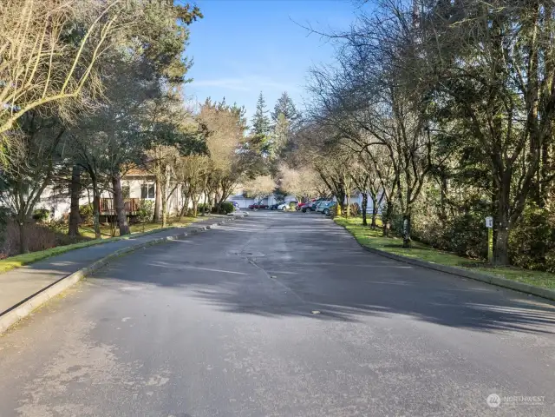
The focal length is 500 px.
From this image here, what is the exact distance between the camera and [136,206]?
43531 mm

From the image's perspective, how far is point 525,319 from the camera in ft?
24.8

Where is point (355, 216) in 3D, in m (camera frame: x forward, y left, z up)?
(53.75, -8.37, -0.89)

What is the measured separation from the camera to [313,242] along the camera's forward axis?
73.9 feet

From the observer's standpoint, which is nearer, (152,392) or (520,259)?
(152,392)

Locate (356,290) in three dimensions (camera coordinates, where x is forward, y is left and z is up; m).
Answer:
(9.98, -1.59, -1.64)

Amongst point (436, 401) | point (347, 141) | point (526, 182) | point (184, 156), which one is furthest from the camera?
point (184, 156)

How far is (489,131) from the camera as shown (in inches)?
562

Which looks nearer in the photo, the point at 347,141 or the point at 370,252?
the point at 370,252

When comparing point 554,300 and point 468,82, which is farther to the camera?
point 468,82

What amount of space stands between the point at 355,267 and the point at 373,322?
675 cm

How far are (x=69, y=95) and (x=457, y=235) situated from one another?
1429cm

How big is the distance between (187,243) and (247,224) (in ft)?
57.6

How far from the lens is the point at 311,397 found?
177 inches

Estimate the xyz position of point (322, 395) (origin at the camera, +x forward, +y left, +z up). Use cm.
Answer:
(453, -41, -170)

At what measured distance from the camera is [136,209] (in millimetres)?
43344

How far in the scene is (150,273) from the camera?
12.6 m

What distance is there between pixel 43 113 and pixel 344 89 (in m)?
10.2

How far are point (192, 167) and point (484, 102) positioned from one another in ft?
89.5

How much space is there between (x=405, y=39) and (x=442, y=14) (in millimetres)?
1235

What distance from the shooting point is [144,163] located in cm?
2975

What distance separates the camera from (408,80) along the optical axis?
39.7 ft

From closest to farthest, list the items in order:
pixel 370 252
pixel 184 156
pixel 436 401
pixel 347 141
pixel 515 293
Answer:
1. pixel 436 401
2. pixel 515 293
3. pixel 370 252
4. pixel 347 141
5. pixel 184 156
